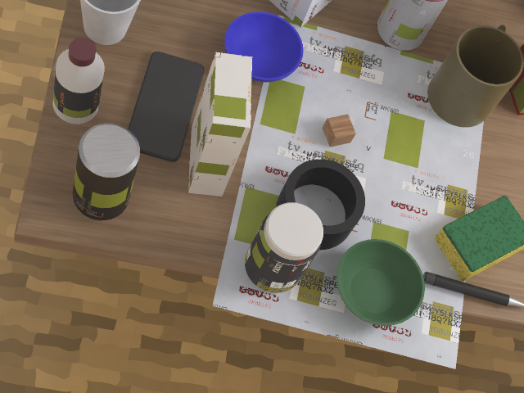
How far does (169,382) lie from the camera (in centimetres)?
205.4

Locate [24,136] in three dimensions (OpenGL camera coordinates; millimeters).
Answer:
(-471, 120, -2206)

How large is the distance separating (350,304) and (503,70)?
0.384 meters

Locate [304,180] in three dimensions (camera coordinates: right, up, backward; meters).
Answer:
(0.051, 0.019, -1.347)

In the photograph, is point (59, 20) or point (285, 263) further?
point (59, 20)

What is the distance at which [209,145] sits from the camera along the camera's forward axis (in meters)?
1.219

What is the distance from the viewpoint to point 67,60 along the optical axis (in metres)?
1.250

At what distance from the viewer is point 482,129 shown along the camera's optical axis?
57.34 inches

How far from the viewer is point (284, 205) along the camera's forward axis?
121.8cm

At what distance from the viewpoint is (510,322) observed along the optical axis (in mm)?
1347

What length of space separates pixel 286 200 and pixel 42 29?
1.188 meters

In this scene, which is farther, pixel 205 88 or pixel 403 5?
pixel 403 5

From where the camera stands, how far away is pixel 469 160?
4.695 ft

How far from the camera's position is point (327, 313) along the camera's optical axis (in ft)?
4.259

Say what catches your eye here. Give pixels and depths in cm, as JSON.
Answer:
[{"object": "mug", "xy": [485, 63], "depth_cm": 145.6}, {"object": "can", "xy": [105, 171], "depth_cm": 118.2}]

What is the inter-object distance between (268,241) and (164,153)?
20.8 centimetres

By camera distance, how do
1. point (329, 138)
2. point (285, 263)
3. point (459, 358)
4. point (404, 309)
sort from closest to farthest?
point (285, 263)
point (404, 309)
point (329, 138)
point (459, 358)

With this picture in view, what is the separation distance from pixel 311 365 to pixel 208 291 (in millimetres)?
244
